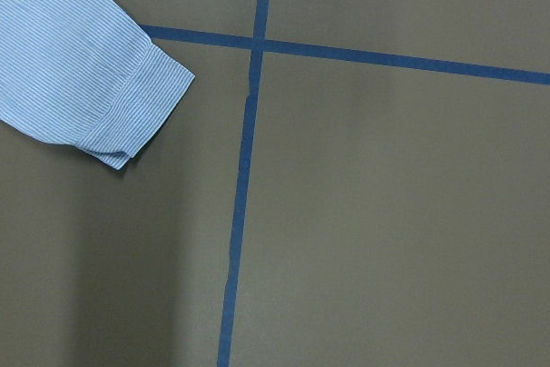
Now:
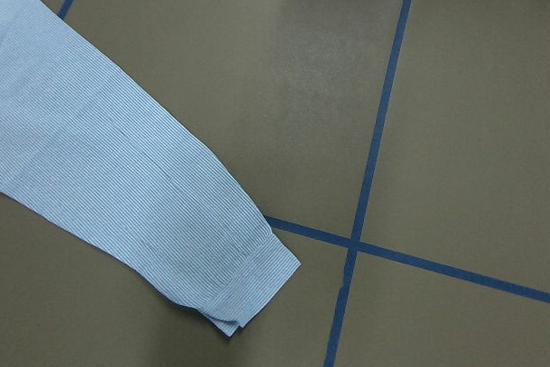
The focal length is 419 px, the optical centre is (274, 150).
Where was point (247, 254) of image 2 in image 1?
[126, 75]
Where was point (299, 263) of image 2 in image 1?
[192, 76]
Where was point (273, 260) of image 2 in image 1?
[160, 76]
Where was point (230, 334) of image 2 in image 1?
[118, 167]
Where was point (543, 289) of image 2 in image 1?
[485, 63]
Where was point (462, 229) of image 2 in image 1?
[388, 6]
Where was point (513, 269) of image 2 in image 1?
[450, 45]
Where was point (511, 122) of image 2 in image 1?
out of view
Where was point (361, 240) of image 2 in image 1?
[266, 38]
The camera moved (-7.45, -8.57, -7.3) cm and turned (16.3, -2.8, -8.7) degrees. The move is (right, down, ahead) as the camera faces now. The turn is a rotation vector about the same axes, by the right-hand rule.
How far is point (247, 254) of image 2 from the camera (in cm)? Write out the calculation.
Same point in image 1: (126, 75)
Lens distortion: small
Corrected for the turn = (126, 75) rotated by (-16.3, 2.8, 8.7) degrees = (155, 176)
Parallax in x = 155 - 247 = -92 px
Pixels from centre = 155 - 274 = -119 px
Depth = (focal length * move right - pixels from centre * move ahead) / parallax = (419 * (-7.45) - (-119) * (-7.3)) / (-92) = (-3121.55 - 868.7) / (-92) = -3990.25 / (-92) = 43.4 cm
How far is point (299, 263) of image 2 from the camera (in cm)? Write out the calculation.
Same point in image 1: (192, 76)
Lens distortion: small
Corrected for the turn = (192, 76) rotated by (-16.3, 2.8, 8.7) degrees = (217, 186)
Parallax in x = 217 - 299 = -82 px
Pixels from centre = 217 - 274 = -57 px
Depth = (focal length * move right - pixels from centre * move ahead) / parallax = (419 * (-7.45) - (-57) * (-7.3)) / (-82) = (-3121.55 - 416.1) / (-82) = -3537.65 / (-82) = 43.1 cm
